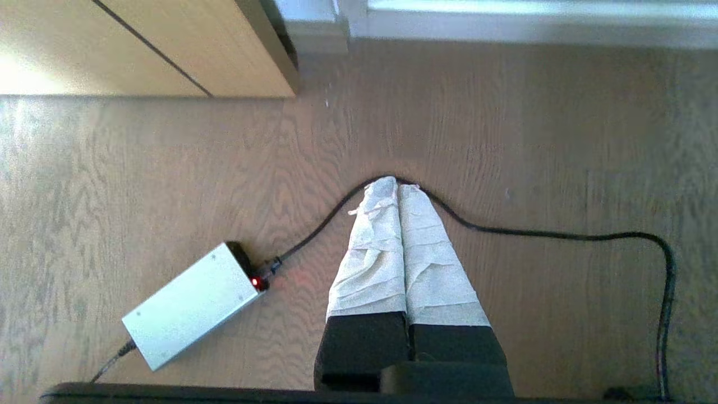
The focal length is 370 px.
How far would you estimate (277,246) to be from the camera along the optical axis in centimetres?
60.8

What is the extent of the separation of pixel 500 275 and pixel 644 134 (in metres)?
0.331

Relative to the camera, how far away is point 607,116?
595mm

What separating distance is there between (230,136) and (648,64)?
2.350ft

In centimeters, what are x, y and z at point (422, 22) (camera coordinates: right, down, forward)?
(10.4, -30.1, 59.6)

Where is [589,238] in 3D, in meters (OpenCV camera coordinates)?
(0.367, 0.052, 0.575)

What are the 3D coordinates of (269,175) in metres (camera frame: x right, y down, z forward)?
(-0.154, -0.052, 0.622)

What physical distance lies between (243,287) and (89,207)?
1.105 feet

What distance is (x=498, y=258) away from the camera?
22.91 inches

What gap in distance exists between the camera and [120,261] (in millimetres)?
625

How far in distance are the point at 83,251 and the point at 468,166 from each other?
2.234ft

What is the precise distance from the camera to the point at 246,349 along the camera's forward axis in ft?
1.947

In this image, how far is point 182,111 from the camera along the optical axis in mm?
644

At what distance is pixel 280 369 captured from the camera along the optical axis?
0.587 m

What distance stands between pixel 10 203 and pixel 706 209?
1.181 metres

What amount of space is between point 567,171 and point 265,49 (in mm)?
498

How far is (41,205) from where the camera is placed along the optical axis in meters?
0.647

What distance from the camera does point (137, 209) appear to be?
0.631 metres
